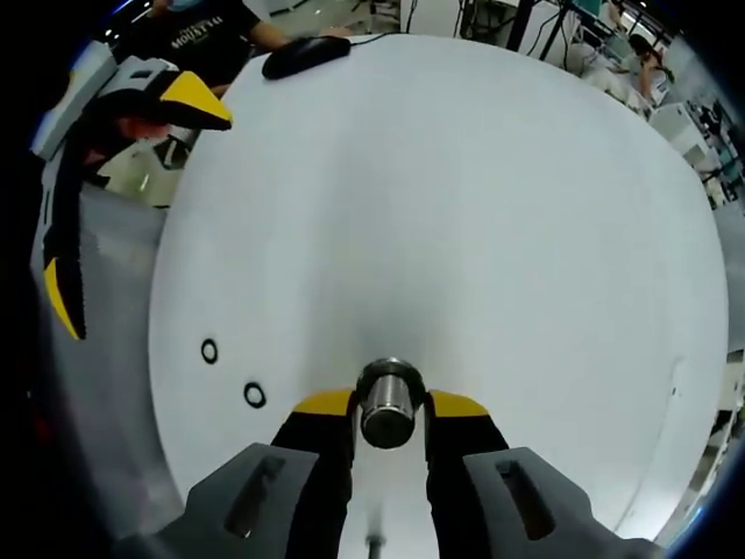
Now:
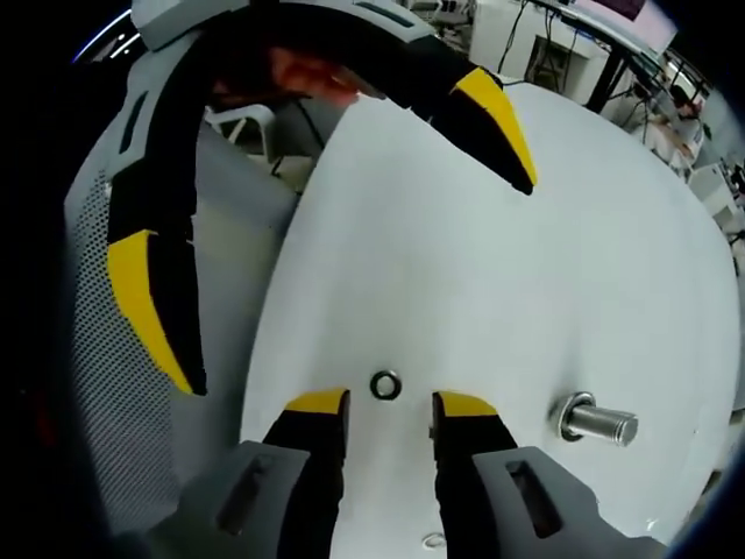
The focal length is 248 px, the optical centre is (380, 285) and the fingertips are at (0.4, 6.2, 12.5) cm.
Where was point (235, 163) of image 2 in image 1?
[113, 202]
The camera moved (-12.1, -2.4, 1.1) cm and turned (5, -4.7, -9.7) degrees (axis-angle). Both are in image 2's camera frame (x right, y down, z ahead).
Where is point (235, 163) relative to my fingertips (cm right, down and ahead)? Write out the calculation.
In image 1: (113, 202)
Lens distortion: too large to triangulate
Depth by eye ≈ 13.3 cm
Right of the camera ≈ -9.9 cm
Down from the camera ≈ -8.3 cm
Offset = (right, down, depth) - fingertips = (-9.9, -8.3, 13.3) - (0.4, 6.2, 12.5) = (-10.3, -14.5, 0.8) cm
Would closing now pinch that exact spot? no
